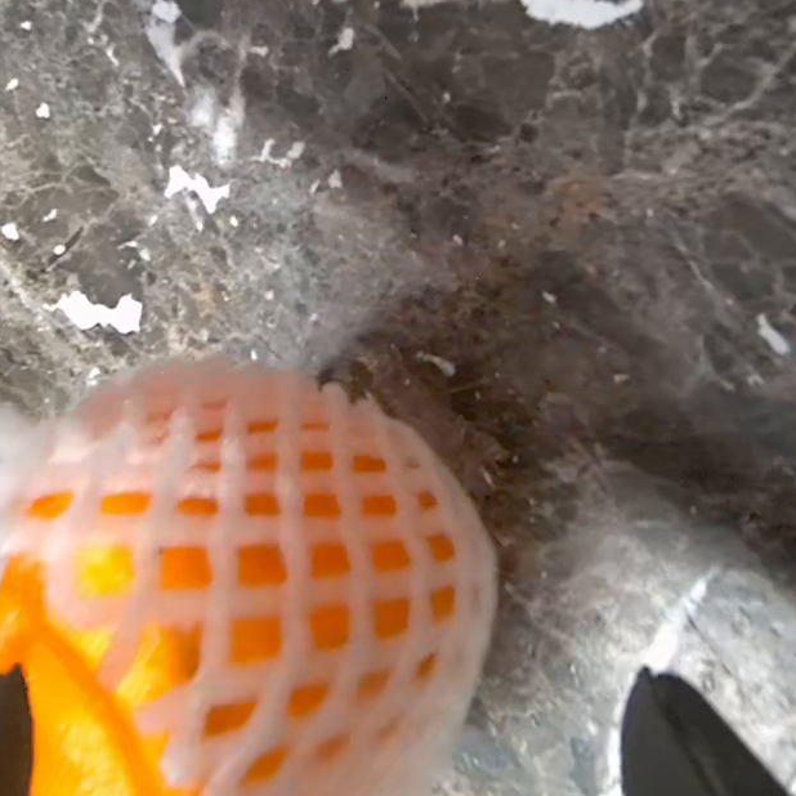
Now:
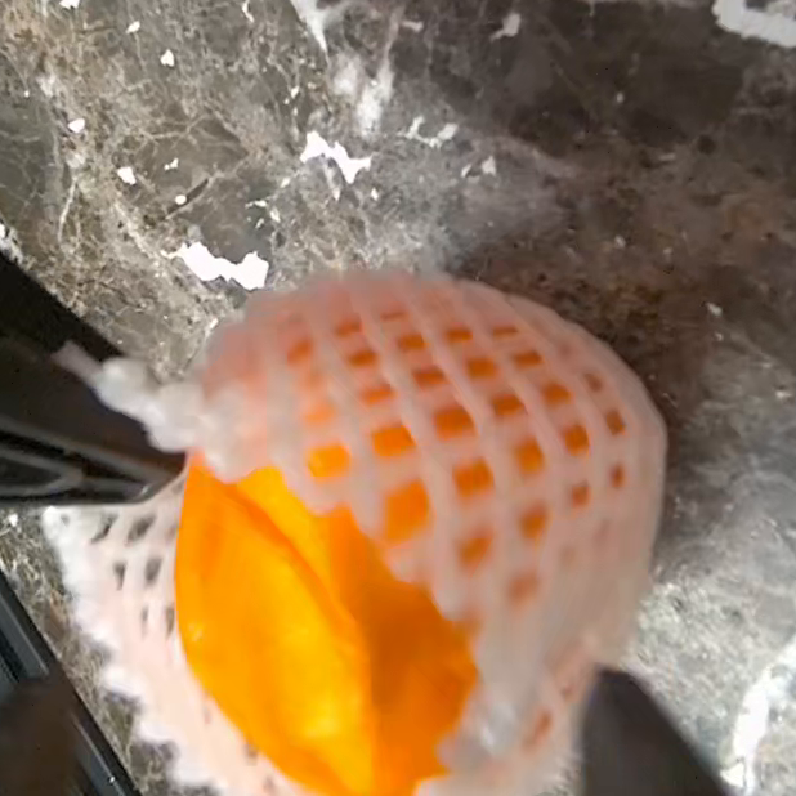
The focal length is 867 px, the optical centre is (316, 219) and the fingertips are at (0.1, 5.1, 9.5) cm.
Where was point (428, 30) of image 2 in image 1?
[272, 53]
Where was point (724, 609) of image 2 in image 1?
[586, 615]
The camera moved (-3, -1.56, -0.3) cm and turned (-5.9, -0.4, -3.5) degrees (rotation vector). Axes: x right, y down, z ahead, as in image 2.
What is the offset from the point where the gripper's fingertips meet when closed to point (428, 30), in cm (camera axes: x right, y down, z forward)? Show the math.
Same point in image 1: (272, 53)
Lens distortion: small
Corrected for the turn = (272, 53) rotated by (5.9, 0.4, 3.5) degrees = (290, -44)
Parallax in x = 290 - 428 = -138 px
Pixels from centre = 290 - 316 = -26 px
Depth = (focal length * move right - pixels from centre * move ahead) / parallax = (867 * (-3) - (-26) * (-0.3)) / (-138) = (-2601 - 7.8) / (-138) = -2608.8 / (-138) = 18.9 cm
Right of the camera: about 2.4 cm
Down from the camera: about -3.9 cm
Offset = (right, down, depth) - fingertips = (2.4, -3.9, 18.9) - (0.1, 5.1, 9.5) = (2.3, -9.0, 9.4) cm
If I closed now, would that point be between the fingertips? no
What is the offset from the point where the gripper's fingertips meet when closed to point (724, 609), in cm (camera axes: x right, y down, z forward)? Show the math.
Same point in image 1: (586, 615)
Lens distortion: small
Corrected for the turn = (586, 615) rotated by (5.9, 0.4, 3.5) degrees = (560, 527)
Parallax in x = 560 - 724 = -164 px
Pixels from centre = 560 - 316 = 244 px
Depth = (focal length * move right - pixels from centre * move ahead) / parallax = (867 * (-3) - 244 * (-0.3)) / (-164) = (-2601 - (-73.2)) / (-164) = -2527.8 / (-164) = 15.4 cm
Right of the camera: about 7.3 cm
Down from the camera: about 6.5 cm
Offset = (right, down, depth) - fingertips = (7.3, 6.5, 15.4) - (0.1, 5.1, 9.5) = (7.2, 1.4, 5.9) cm
If I closed now, would that point be between the fingertips? no
